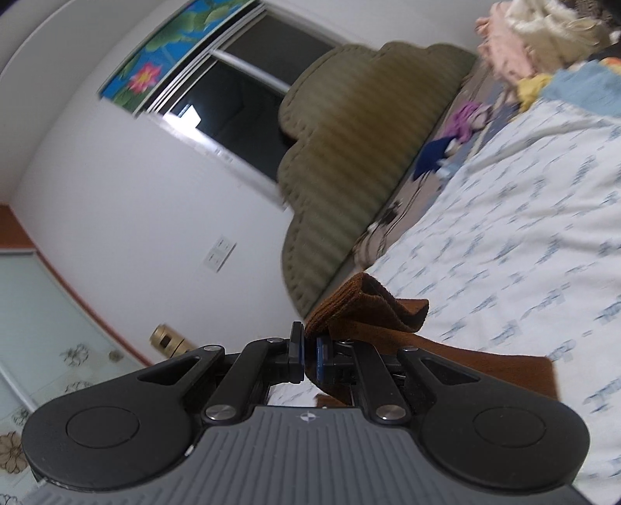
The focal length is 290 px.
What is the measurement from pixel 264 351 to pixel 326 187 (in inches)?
50.93

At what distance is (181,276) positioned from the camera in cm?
133.7

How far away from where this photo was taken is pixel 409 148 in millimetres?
1352

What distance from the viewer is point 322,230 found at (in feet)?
4.366

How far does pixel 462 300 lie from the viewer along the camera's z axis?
0.372 metres

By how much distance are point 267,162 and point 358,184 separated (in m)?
0.479

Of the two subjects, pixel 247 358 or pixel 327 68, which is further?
pixel 327 68

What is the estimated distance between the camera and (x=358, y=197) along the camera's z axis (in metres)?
1.341

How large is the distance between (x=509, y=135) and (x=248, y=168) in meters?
1.191

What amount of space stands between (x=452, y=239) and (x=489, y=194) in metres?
0.109

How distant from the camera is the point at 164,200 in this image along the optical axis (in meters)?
1.312

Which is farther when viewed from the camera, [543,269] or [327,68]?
[327,68]

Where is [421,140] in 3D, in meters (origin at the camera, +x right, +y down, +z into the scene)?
(0.588, -0.642, 1.355)

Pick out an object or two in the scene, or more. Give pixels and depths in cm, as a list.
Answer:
- brown garment (361, 307): 11.5 cm
- quilt (505, 234): 34.9 cm

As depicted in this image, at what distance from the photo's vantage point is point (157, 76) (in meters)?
1.268

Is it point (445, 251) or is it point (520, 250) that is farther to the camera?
point (445, 251)

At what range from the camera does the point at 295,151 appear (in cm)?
130.7

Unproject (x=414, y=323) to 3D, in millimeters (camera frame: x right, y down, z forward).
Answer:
(52, 31, 136)
